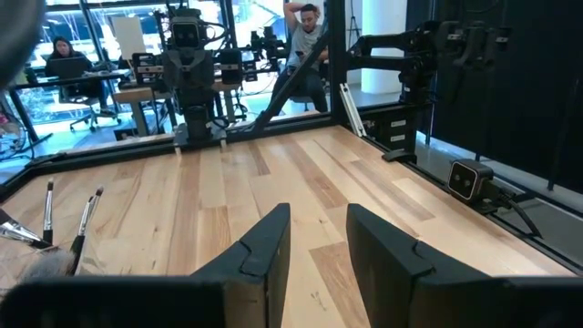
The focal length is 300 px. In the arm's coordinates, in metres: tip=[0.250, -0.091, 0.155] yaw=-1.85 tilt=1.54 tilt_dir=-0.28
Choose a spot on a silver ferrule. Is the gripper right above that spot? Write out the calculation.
Silver ferrule: pixel (47, 221)
Going straight down, the gripper lands: below the image
Offset right in the image: about -0.291 m
Offset up in the image: about 0.179 m
Image right, in the arm's axes = (cos(yaw), sin(yaw)) = (cos(-1.85), sin(-1.85)) = (-0.276, -0.961)
Image up, in the arm's axes = (-sin(yaw), cos(yaw)) = (0.961, -0.276)
Move = offset right * image right + offset up * image up = -0.291 * (-0.276, -0.961) + 0.179 * (0.961, -0.276) = (0.252, 0.230) m
New position = tip + move = (0.250, -0.091) + (0.252, 0.230) = (0.502, 0.139) m
Length of the move = sqrt(0.252^2 + 0.230^2) = 0.341 m
Lined up (within 0.02 m)? 0.341 >= 0.02, so no
